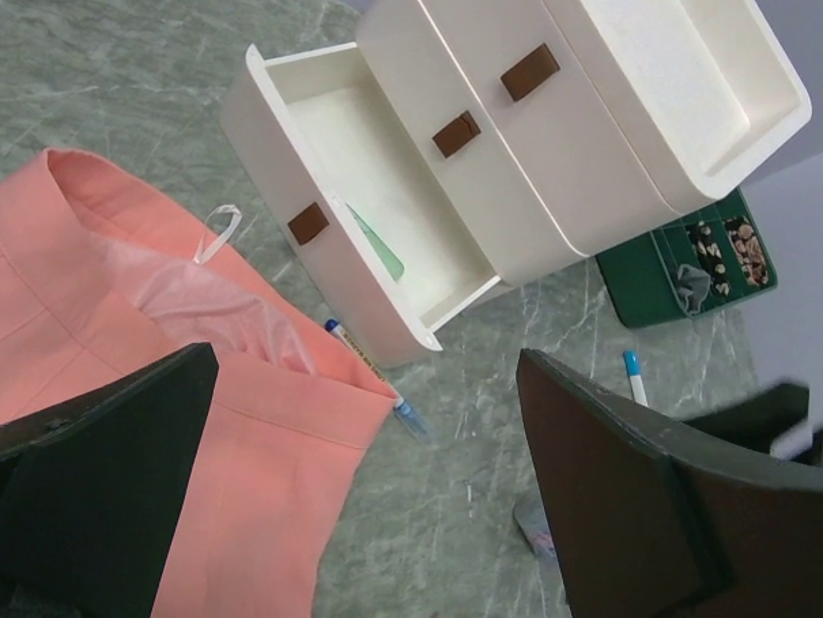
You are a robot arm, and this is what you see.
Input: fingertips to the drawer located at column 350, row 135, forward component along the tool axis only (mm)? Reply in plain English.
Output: The fingertips would draw even with the drawer located at column 350, row 135 after a forward move of 360 mm.
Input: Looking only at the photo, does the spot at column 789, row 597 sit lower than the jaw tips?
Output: Yes.
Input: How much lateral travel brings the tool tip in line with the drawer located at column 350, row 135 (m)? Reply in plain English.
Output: Measured sideways from the fingers, the position of the drawer located at column 350, row 135 is 0.033 m left.
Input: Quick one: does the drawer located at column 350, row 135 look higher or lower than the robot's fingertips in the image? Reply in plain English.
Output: The drawer located at column 350, row 135 is higher in the image.
